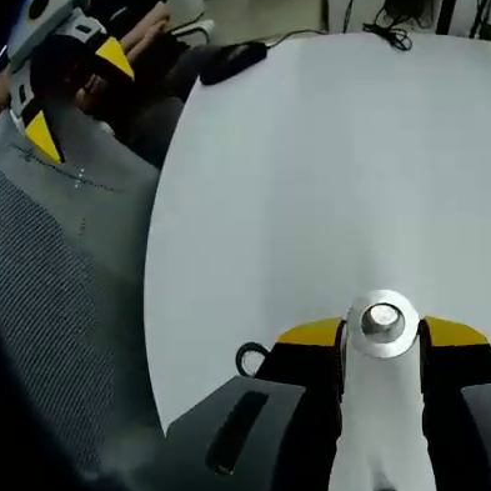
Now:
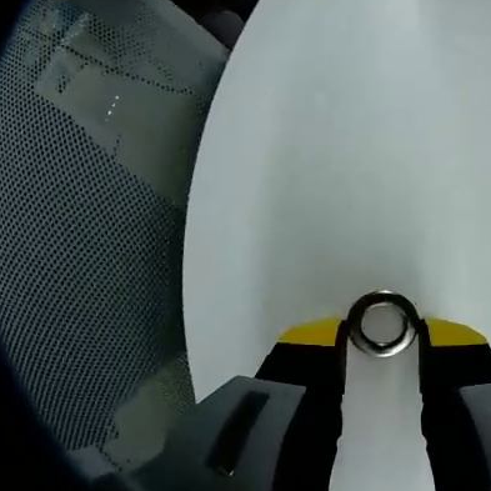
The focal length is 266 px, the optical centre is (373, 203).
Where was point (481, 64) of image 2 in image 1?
[328, 162]
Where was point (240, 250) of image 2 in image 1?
[176, 320]
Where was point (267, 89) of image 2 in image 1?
[183, 208]
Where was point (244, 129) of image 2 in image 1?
[171, 238]
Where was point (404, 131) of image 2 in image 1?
[264, 234]
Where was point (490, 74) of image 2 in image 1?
[335, 170]
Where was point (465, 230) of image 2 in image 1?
[307, 299]
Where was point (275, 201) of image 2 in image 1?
[192, 288]
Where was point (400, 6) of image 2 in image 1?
[273, 120]
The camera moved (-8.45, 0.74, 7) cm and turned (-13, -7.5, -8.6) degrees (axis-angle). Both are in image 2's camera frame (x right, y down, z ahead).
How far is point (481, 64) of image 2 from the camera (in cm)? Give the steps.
In image 1: (328, 162)
Lens distortion: too large to triangulate
Estimated depth ~ 17.4 cm
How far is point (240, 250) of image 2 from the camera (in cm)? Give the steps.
In image 1: (176, 320)
Lens distortion: too large to triangulate
Estimated depth ~ 14.2 cm
